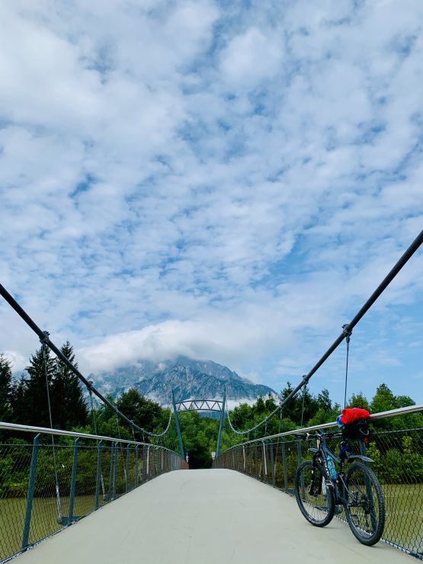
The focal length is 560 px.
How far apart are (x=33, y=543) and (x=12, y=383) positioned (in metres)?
45.1

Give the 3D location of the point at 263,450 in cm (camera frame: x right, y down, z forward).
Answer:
(86, 280, 934)

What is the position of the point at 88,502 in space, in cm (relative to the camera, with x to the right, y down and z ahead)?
(-123, 219, 559)

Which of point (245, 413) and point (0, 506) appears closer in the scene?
point (0, 506)

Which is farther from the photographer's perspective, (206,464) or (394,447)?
(206,464)

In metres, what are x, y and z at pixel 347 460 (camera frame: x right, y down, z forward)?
(0.96, 1.27, 4.00)

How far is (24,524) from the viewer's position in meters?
3.67

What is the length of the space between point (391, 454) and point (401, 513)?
1.26 feet

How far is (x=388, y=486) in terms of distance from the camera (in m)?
3.50

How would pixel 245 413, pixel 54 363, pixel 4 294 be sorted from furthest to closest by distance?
pixel 245 413 → pixel 54 363 → pixel 4 294

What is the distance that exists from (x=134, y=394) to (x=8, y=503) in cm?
5463

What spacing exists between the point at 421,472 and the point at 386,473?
22.8 inches

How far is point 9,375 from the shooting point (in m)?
43.0

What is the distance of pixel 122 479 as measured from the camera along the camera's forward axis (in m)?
8.02

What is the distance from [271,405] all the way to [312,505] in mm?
58302

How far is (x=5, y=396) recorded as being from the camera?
1518 inches

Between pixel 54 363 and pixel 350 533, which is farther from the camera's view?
pixel 54 363

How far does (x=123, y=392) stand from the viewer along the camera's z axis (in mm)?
58312

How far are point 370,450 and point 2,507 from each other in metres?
2.46

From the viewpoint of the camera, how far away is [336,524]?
4254 mm

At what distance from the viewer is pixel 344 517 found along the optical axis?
14.4ft

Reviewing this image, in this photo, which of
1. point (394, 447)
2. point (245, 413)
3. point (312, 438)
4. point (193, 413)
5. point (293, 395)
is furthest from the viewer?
point (193, 413)

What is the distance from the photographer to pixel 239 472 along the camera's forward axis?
47.4 ft
